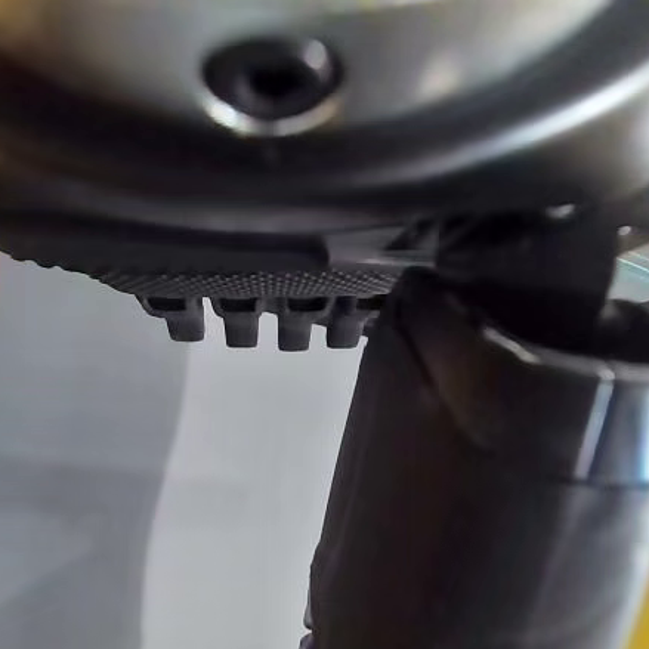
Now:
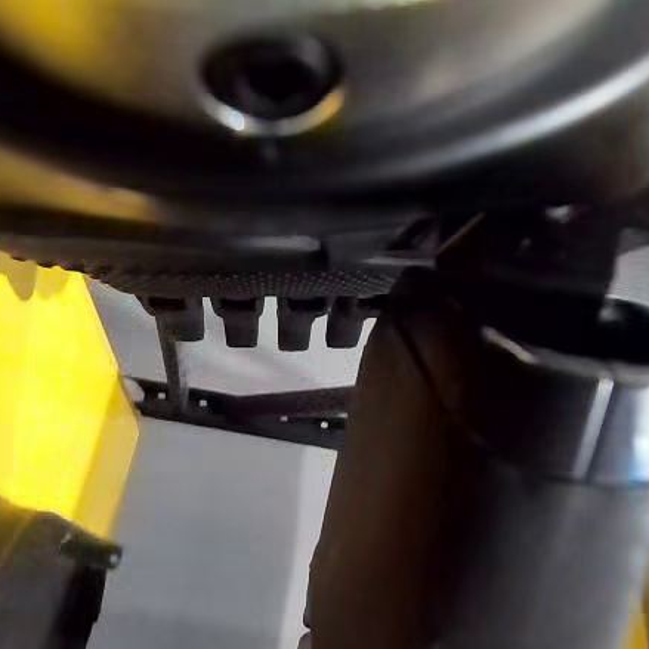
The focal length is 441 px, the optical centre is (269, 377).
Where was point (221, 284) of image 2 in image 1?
on the gripper
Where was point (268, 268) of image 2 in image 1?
on the gripper
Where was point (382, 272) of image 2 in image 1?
on the gripper
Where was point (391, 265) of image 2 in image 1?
on the gripper
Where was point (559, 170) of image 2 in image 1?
on the gripper
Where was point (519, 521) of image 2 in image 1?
on the gripper
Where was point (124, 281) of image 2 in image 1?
on the gripper
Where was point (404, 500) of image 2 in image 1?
on the gripper
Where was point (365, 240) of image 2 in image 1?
on the gripper
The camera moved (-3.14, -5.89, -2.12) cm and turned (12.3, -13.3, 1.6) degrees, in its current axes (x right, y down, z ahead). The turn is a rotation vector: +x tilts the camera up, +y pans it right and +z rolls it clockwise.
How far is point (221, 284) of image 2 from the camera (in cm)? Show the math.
Same point in image 1: it moves with the camera, so can't triangulate
Depth ≈ 7.4 cm
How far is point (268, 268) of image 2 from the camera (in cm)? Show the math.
Same point in image 1: it moves with the camera, so can't triangulate
Depth ≈ 6.3 cm
